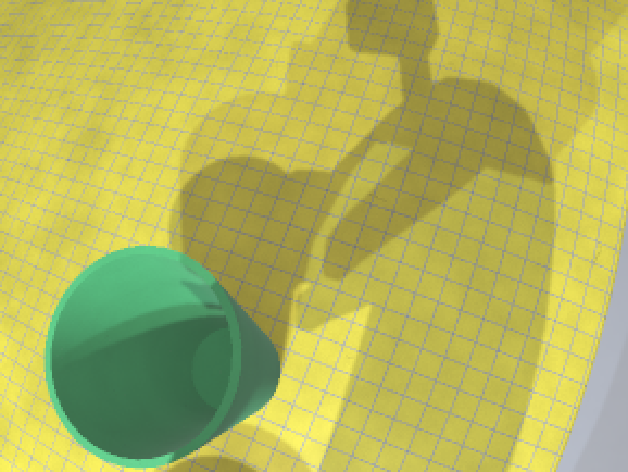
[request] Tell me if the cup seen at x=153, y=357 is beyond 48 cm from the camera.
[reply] No
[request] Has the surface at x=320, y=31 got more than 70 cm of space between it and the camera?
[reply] No
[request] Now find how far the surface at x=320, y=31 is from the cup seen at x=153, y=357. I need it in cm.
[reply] ~23.0 cm
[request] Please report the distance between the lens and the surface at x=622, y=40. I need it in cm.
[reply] ~28.5 cm
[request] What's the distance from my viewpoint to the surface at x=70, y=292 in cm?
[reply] ~15.8 cm
